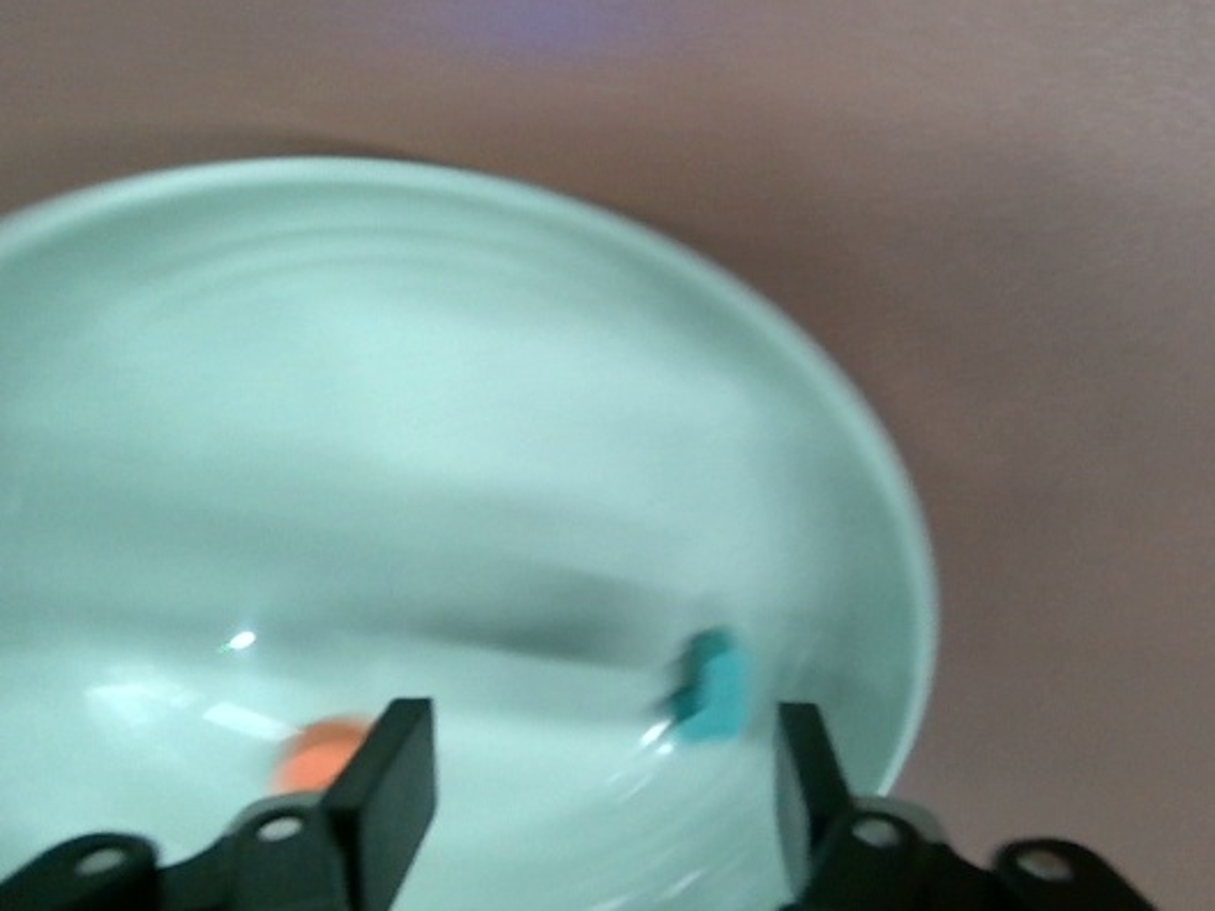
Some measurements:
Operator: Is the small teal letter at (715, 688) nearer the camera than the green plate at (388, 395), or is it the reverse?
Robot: green plate
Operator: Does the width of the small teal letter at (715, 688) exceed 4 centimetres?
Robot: No.
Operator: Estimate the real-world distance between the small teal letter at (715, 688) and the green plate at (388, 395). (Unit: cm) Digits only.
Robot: 9.2
